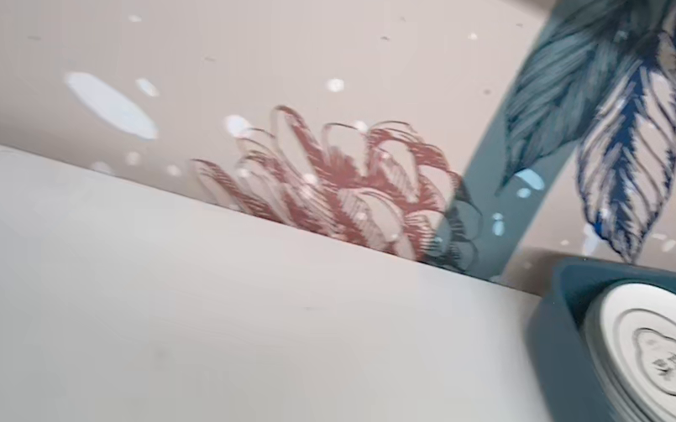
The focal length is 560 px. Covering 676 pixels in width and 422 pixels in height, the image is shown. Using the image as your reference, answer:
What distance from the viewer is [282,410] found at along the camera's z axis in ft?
1.24

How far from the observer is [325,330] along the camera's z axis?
0.44m

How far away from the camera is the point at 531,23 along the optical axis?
0.42 m

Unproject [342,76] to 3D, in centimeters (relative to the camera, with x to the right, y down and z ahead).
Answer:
(0.7, -9.2, 45.0)

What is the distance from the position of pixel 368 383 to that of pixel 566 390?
16.1 centimetres

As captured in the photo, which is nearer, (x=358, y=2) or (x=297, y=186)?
(x=358, y=2)

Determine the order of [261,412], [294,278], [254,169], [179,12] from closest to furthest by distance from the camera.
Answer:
[261,412], [179,12], [294,278], [254,169]

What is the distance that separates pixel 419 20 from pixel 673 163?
10.40 inches

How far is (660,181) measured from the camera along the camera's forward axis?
498mm

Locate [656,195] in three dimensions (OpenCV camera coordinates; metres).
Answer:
(0.303, -0.015, 0.509)

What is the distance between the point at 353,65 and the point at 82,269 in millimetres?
234

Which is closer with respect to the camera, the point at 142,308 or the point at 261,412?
the point at 261,412

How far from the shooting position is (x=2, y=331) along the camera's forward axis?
359 millimetres

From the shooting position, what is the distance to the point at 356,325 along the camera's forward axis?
44.7 centimetres

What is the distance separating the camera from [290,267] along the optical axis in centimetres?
47.2

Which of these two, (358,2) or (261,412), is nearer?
(261,412)

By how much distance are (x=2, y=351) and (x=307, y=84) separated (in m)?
0.26

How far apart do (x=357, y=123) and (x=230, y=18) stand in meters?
0.12

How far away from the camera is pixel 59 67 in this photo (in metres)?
0.45

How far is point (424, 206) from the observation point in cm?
51.5

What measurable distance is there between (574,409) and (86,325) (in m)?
0.35

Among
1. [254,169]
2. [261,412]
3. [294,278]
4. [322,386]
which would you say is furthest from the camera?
[254,169]

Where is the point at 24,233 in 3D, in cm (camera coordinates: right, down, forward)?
(-20.8, 1.8, 41.9)
